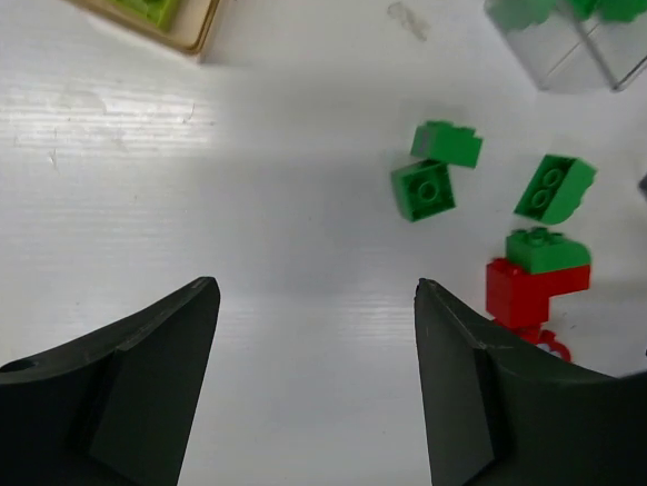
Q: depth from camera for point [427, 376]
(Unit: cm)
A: around 11.9 cm
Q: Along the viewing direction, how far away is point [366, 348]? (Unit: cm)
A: around 32.2 cm
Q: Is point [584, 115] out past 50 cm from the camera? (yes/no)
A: no
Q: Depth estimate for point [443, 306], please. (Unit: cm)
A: around 11.1 cm
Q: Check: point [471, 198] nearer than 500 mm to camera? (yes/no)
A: yes
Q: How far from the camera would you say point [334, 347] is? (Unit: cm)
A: around 31.7 cm
